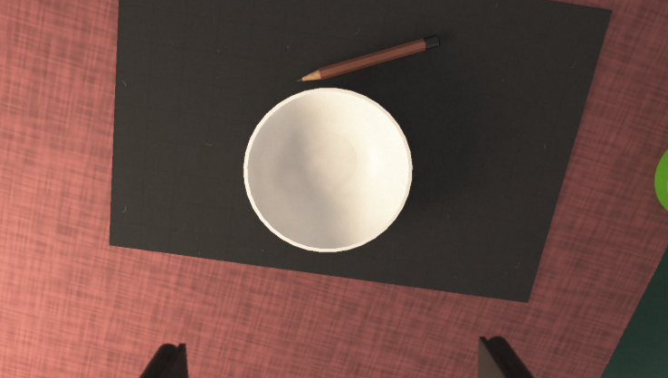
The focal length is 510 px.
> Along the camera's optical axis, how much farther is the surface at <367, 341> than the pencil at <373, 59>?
Close to 8.4 centimeters.
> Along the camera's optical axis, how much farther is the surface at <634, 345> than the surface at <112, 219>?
Close to 93.8 centimeters.
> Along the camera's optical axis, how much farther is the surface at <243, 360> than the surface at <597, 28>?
Close to 7.8 centimeters.
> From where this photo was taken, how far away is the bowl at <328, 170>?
Approximately 48.1 centimeters.
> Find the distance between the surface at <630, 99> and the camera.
Around 47.8 centimeters.
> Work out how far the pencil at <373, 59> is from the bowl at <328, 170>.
I get 10.8 centimeters.
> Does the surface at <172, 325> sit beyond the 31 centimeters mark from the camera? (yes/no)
Yes
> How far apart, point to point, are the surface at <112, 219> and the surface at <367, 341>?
28.5 centimeters
